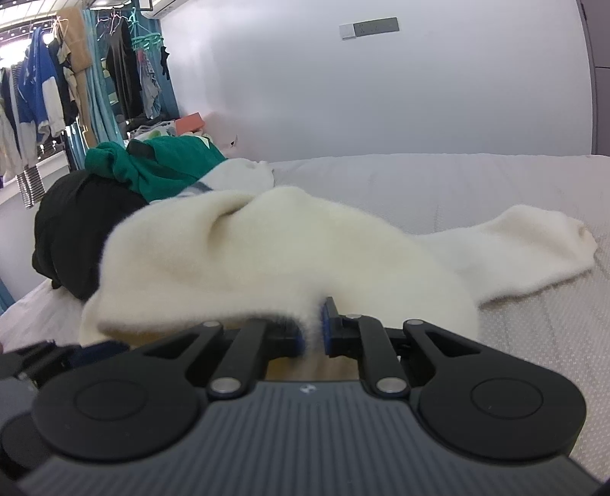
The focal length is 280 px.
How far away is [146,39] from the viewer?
116.8 cm

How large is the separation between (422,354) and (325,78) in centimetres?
162.9

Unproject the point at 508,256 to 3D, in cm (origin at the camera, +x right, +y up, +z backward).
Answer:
(23.3, -2.4, -27.7)

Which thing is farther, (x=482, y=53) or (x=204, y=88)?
(x=204, y=88)

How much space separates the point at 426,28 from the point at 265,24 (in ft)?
3.059

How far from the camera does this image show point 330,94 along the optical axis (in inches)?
57.22

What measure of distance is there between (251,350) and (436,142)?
5.139 ft

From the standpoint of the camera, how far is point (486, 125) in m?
1.221

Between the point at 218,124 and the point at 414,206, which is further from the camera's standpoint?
the point at 218,124

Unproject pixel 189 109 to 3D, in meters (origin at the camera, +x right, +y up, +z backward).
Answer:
(-0.906, 0.935, -1.799)

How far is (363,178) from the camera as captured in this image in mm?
642

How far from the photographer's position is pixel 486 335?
219 millimetres

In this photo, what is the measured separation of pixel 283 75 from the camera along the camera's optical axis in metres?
1.483

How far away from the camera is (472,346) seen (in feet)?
0.226

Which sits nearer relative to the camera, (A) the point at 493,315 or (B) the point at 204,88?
(A) the point at 493,315

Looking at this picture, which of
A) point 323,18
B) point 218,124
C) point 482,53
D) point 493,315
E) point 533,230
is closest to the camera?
point 493,315

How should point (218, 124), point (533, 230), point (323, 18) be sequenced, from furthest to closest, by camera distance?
point (218, 124), point (323, 18), point (533, 230)

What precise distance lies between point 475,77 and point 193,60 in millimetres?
1806

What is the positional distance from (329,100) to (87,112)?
1.325m

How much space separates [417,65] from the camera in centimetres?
121.2

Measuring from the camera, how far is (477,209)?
42.1 cm

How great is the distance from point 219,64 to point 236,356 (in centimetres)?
198.7

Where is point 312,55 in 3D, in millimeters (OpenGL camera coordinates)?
(1, 1019, -1371)
